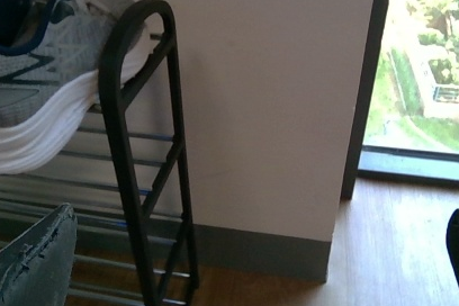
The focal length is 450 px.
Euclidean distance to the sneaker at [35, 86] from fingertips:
321 mm.
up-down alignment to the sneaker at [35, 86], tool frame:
Down 92 mm.
